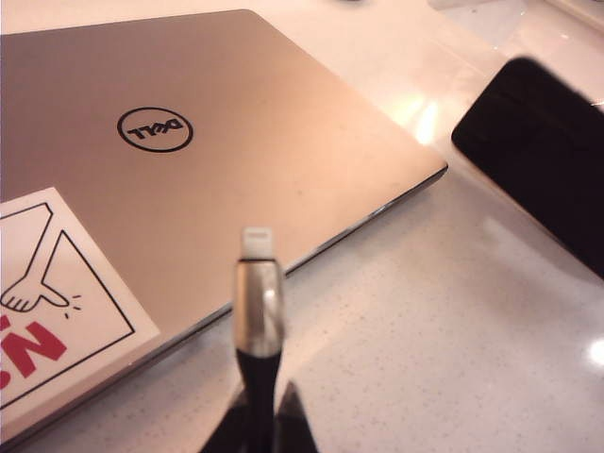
What distance separates point (294, 187) from the camera? Measure in inches.
9.7 in
What distance separates the phone located at (538, 156) from the camera? Measure in inches.
11.9 in
What distance separates point (135, 376) from the camera? Measure in inches.
6.7 in
What distance separates point (353, 212) from the camera? Measure in inches.
9.7 in
What distance separates point (545, 413) from the camera? Measure in inches.
8.7 in
What distance separates point (248, 225) from the camera? Measure in inches.
8.6 in
What's the depth of point (335, 96) in this frame? Measure in inches.
12.6 in
What's the distance from my viewpoint to point (423, 287)? Measure in inches.
9.9 in
